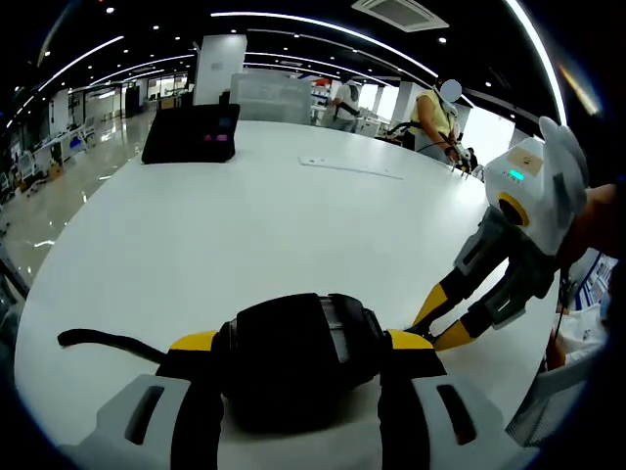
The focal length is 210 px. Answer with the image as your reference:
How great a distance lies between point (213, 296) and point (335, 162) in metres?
0.48

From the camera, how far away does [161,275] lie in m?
0.17

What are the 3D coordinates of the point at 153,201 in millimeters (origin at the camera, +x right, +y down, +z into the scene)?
(-250, -62, 263)

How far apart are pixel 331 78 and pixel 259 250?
22.717ft

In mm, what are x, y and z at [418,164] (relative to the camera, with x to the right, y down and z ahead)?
(545, -372, 869)

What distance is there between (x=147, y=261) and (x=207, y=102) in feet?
17.94

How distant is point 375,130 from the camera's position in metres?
3.18

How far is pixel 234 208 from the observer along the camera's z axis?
0.28m

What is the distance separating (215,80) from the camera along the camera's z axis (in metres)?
3.56

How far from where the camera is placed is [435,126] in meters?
1.16

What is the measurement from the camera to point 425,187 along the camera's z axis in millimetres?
570

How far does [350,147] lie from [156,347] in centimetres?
82.5

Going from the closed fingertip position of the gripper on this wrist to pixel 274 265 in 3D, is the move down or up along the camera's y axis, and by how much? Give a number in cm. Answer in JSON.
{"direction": "up", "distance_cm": 3.1}

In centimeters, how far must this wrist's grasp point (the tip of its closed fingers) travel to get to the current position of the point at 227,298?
9.7

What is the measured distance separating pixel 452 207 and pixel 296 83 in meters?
1.03

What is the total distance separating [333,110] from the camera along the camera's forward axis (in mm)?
2417

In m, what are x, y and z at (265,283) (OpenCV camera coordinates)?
(-0.041, 0.043, 0.196)

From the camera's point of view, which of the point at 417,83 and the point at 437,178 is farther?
the point at 417,83

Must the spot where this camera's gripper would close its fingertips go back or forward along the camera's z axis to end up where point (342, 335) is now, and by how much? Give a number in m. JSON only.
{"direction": "back", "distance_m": 0.039}

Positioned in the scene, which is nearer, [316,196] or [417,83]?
[316,196]

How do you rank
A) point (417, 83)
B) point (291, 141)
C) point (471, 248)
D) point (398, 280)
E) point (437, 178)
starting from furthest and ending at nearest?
point (417, 83) → point (437, 178) → point (291, 141) → point (398, 280) → point (471, 248)

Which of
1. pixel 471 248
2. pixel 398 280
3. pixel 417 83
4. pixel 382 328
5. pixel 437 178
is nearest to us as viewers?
pixel 471 248

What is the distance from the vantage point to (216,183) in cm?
33.2

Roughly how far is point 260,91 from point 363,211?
1.00 meters

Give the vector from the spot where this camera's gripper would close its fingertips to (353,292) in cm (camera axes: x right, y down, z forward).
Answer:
(4.4, -0.4, 9.1)

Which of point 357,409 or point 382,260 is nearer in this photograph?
point 357,409

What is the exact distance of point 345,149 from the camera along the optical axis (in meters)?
0.70
